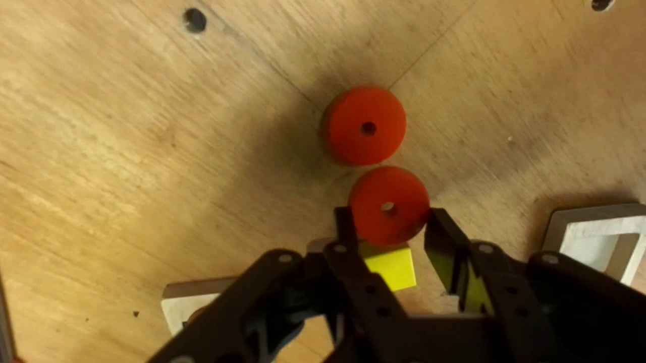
The depth of the yellow block seen at (396, 272) is 199 millimeters.
In this photo, of the surface at (17, 325) and the orange round block seen at (385, 184), the one closer to the camera is the orange round block seen at (385, 184).
Looking through the camera, the surface at (117, 132) is about 170 millimeters away.
The surface at (453, 37) appears at a camera distance of 161 millimeters.
The orange round block seen at (385, 184) and the surface at (173, 324) sit about 146 millimeters from each other.
The surface at (46, 170) is at a depth of 175 millimeters.
Of the surface at (555, 255) and the surface at (173, 324), the one nearer the lens is the surface at (555, 255).
